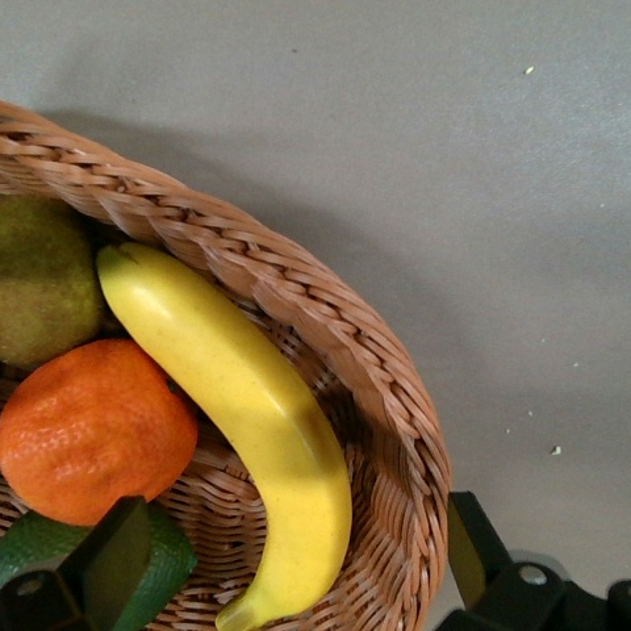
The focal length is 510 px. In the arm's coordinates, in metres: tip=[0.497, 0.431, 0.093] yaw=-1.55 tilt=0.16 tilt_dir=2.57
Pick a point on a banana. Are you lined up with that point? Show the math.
Banana: pixel (243, 414)
Where the gripper would land: (311, 446)
Offset right in the image: about -0.026 m
Offset up in the image: about 0.014 m
Image right, in the arm's axes = (cos(yaw), sin(yaw)) = (cos(-1.55), sin(-1.55)) = (0.021, -1.000)
Image up, in the arm's axes = (-sin(yaw), cos(yaw)) = (1.000, 0.021)
Move = offset right * image right + offset up * image up = -0.026 * (0.021, -1.000) + 0.014 * (1.000, 0.021) = (0.013, 0.026) m
Goal = tip + move = (0.497, 0.431) + (0.013, 0.026) = (0.510, 0.457) m
Distance to move = sqrt(0.013^2 + 0.026^2) = 0.029 m
Lined up (within 0.02 m)? 0.029 >= 0.02, so no
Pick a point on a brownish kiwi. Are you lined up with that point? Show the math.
Brownish kiwi: pixel (24, 276)
Where the gripper would land: (311, 446)
Offset right in the image: about -0.106 m
Offset up in the image: about 0.068 m
Image right, in the arm's axes = (cos(yaw), sin(yaw)) = (cos(-1.55), sin(-1.55)) = (0.021, -1.000)
Image up, in the arm's axes = (-sin(yaw), cos(yaw)) = (1.000, 0.021)
Move = offset right * image right + offset up * image up = -0.106 * (0.021, -1.000) + 0.068 * (1.000, 0.021) = (0.066, 0.107) m
Goal = tip + move = (0.497, 0.431) + (0.066, 0.107) = (0.563, 0.538) m
Distance to move = sqrt(0.066^2 + 0.107^2) = 0.126 m
Lined up (within 0.02 m)? 0.126 >= 0.02, so no
